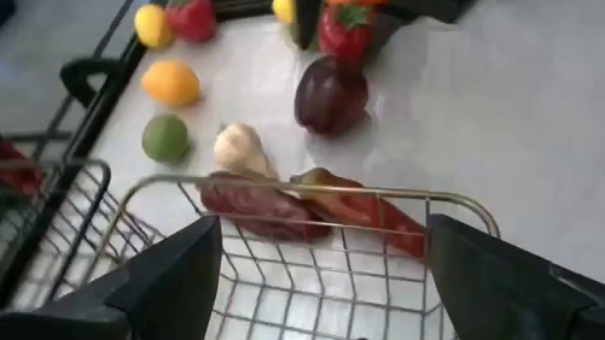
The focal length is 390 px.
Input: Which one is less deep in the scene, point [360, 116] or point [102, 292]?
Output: Point [102, 292].
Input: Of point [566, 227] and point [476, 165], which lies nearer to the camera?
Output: Point [566, 227].
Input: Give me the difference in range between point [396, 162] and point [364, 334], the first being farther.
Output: Approximately 3.2 inches.
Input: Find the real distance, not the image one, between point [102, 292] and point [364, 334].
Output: Approximately 10.5 inches.
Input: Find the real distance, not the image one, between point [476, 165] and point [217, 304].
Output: Approximately 10.2 inches.
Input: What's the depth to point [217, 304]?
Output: Approximately 13.2 inches.
